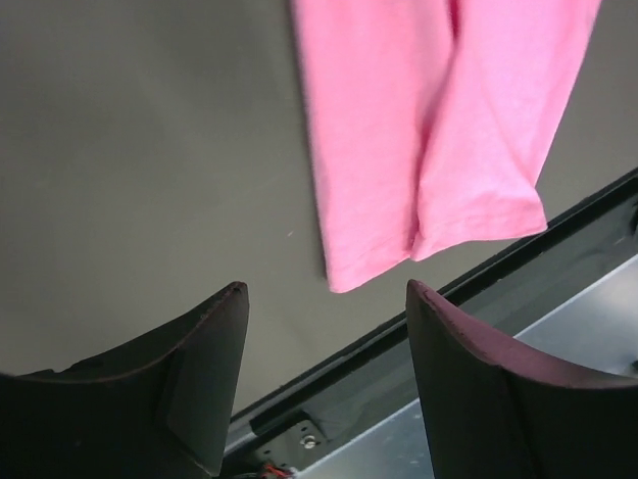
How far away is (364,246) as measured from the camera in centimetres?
27.1

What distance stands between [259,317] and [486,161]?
0.19m

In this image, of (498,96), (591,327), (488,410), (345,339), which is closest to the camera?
(488,410)

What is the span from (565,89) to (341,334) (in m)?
0.24

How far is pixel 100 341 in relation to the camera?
24.1cm

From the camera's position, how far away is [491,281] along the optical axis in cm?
38.8

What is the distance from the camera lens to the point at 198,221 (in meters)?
0.22

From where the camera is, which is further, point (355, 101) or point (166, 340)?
point (355, 101)

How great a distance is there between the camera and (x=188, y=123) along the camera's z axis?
19.2 cm

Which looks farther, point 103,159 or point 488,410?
point 103,159

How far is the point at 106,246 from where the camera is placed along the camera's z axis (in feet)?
0.69

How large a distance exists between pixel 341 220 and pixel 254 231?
0.05 metres

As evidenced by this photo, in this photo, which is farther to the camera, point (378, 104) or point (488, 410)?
point (378, 104)

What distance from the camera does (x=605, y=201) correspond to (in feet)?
1.30

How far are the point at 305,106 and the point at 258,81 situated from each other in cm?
2.9

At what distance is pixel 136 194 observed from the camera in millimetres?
201

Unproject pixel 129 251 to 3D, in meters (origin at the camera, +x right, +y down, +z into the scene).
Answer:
(-0.103, 0.007, 0.216)

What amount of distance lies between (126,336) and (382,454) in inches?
15.33

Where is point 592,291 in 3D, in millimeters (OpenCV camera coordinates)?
(343, 65, 492)

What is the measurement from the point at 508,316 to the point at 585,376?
1.368 ft

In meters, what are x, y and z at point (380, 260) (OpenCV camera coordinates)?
(0.044, 0.015, 0.285)

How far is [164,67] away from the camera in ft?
0.57

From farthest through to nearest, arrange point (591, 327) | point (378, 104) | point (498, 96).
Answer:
point (591, 327), point (498, 96), point (378, 104)
